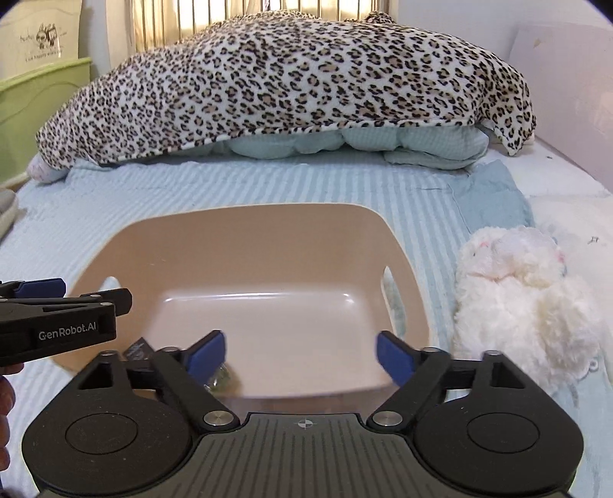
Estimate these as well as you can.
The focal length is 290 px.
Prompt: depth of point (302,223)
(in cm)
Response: ~30 cm

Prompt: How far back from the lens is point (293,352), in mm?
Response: ~290 mm

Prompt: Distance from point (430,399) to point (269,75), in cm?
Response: ~66 cm

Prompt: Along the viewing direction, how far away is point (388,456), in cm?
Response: ~5 cm

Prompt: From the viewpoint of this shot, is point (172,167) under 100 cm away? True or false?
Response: true

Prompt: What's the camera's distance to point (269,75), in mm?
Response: ~522 mm

